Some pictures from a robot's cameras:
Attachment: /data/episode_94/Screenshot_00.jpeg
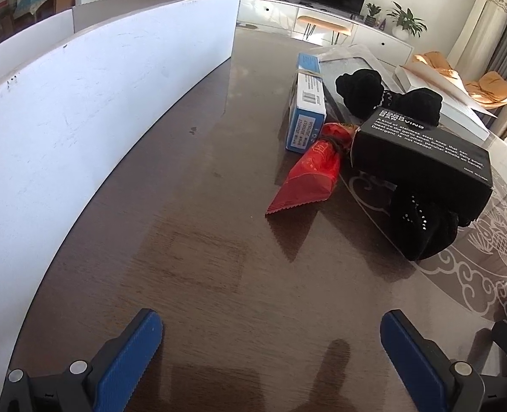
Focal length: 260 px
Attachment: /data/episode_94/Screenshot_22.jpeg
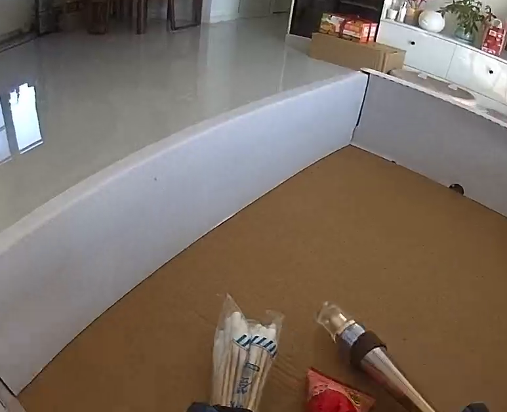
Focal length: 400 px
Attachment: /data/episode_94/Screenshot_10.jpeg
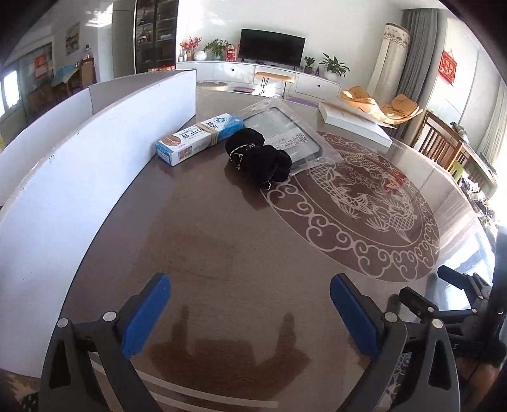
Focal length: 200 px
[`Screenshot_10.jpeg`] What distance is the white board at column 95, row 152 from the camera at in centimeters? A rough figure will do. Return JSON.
{"answer_cm": 13}
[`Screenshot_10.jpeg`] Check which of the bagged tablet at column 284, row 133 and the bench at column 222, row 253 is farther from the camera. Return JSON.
{"answer": "bagged tablet"}
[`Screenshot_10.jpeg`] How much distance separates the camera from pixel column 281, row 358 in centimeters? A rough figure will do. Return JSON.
{"answer_cm": 12}
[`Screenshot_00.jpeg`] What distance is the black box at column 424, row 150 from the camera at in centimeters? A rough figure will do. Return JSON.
{"answer_cm": 14}
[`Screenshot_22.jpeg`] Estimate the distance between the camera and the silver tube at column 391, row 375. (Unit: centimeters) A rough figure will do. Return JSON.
{"answer_cm": 20}
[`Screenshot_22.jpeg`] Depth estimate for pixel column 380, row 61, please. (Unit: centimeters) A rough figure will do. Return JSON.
{"answer_cm": 263}
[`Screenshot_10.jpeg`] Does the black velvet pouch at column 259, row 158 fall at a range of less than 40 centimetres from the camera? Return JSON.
{"answer": true}
